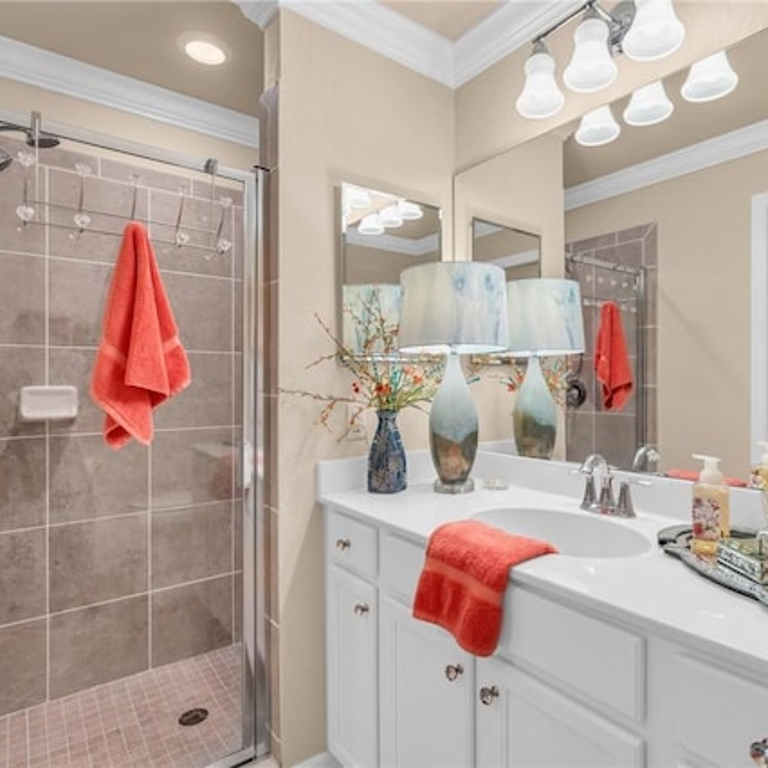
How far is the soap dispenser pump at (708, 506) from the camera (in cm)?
115.0
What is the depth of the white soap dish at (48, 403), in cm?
198.4
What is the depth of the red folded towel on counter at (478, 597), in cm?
115.5
